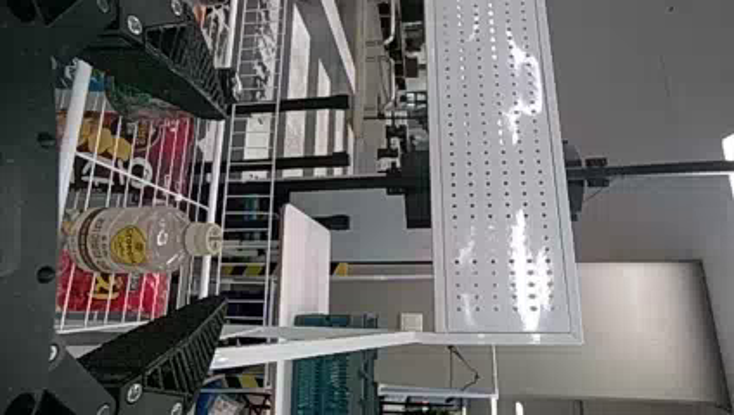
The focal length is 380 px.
I want to know how far the spot at (90, 258) is from the camera.
Answer:
0.32 meters.
Has the spot at (681, 132) got more than 0.9 meters of space between it and the camera? Yes or no?
Answer:
Yes.
For this image, determine the depth of the spot at (288, 253).
Answer:
1.24 meters.
